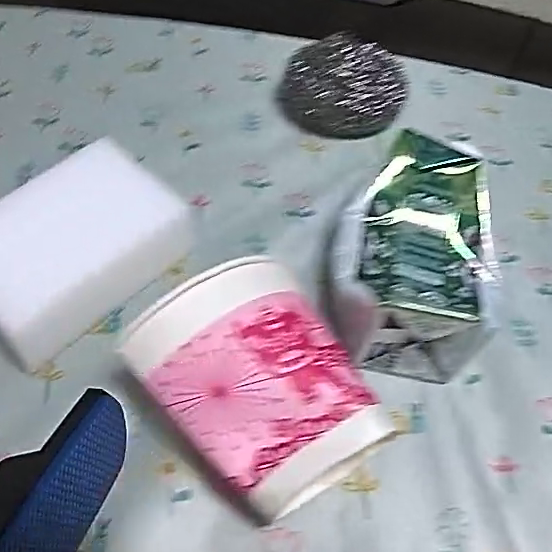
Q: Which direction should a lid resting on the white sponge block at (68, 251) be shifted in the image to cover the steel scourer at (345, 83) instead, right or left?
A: Right
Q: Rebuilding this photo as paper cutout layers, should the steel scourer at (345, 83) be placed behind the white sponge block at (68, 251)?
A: Yes
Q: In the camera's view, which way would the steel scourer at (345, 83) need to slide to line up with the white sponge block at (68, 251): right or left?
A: Left
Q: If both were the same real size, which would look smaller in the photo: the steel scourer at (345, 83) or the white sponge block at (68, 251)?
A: The steel scourer
